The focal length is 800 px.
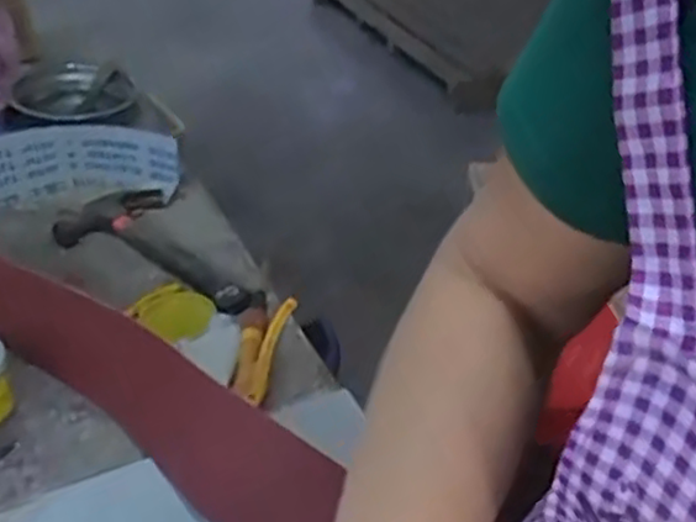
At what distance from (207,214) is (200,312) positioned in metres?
0.22

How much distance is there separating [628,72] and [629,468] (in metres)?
0.12

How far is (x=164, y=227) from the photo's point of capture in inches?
37.71

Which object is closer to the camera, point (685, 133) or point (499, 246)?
point (685, 133)

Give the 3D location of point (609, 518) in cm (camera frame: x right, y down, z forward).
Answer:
(8.8, 8.7, 27.3)

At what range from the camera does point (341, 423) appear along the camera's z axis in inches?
28.25

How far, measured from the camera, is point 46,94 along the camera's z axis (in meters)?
1.11

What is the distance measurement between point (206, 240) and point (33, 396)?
0.29 meters

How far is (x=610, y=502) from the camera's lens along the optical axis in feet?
0.88

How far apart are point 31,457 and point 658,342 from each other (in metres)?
0.60

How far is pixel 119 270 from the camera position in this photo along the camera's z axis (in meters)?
0.90

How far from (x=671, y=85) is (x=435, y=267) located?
192 millimetres

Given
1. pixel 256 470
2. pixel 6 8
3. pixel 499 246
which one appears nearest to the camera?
pixel 499 246

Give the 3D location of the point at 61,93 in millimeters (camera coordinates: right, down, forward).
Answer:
(-404, -236, 1127)

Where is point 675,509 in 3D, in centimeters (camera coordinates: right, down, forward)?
(10.1, 7.6, 24.8)

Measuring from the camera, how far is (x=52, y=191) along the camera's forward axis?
100.4 cm

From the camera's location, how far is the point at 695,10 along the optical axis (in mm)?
227

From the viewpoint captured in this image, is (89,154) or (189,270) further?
(89,154)

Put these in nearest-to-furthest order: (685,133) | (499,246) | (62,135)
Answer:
(685,133), (499,246), (62,135)

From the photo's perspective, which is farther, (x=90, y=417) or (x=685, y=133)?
(x=90, y=417)

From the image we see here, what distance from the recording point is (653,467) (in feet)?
0.83

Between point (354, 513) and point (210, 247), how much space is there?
0.64 m

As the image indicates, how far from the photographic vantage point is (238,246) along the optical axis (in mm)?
962
